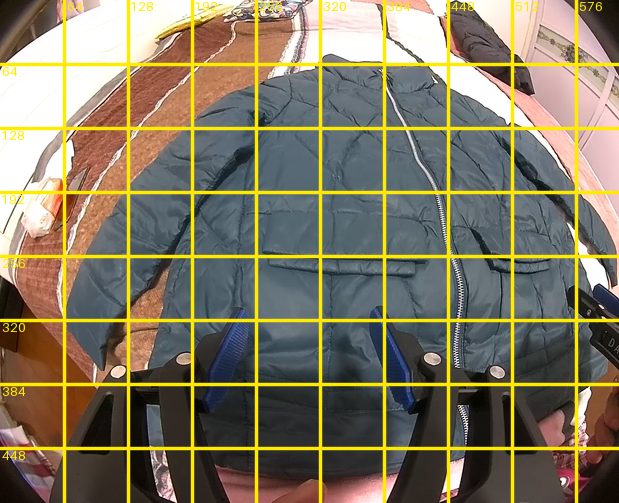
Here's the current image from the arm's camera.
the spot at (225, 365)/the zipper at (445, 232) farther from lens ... The zipper at (445, 232).
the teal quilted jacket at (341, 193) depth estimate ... 21.3 cm.
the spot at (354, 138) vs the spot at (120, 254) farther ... The spot at (354, 138).
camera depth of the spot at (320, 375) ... 14.8 cm.
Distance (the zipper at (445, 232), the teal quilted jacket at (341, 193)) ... 10.4 cm.
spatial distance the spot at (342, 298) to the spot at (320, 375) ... 5.7 cm.
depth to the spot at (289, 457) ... 11.0 cm.
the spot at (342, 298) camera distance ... 17.0 cm.
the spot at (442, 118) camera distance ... 28.5 cm.
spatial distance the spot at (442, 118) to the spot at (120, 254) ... 46.6 cm.
